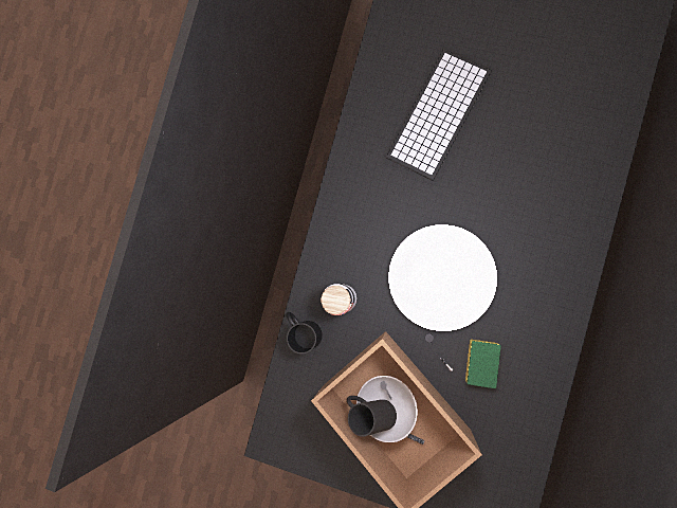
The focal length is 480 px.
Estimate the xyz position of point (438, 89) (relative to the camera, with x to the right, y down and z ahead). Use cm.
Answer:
(24.4, -40.2, 116.9)

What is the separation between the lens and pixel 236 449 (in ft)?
6.075

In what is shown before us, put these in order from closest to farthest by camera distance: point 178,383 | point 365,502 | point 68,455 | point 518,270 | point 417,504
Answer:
point 68,455, point 417,504, point 518,270, point 178,383, point 365,502

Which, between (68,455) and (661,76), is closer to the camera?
(68,455)

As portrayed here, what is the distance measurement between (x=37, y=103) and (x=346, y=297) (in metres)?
1.825

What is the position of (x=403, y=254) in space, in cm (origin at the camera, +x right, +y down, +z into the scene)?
(15.7, 0.1, 115.6)

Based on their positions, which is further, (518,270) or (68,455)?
(518,270)

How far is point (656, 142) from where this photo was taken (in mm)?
1231

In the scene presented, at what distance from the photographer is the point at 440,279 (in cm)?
115.2

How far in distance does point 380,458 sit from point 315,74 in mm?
1278

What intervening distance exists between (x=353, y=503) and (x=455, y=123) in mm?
1404

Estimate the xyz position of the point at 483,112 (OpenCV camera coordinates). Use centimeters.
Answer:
(35.4, -34.4, 116.7)

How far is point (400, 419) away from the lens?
112.3 centimetres

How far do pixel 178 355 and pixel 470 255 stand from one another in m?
0.767

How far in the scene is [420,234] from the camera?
45.25 inches

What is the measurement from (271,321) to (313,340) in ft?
2.333

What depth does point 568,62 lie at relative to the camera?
45.17 inches

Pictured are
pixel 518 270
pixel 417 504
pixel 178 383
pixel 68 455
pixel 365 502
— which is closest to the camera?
pixel 68 455

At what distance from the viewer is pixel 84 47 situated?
2.057 metres

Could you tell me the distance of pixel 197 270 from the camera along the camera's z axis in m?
1.190

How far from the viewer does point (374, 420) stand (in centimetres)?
101.4

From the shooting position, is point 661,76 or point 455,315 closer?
point 455,315

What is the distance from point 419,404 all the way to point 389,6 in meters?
0.992
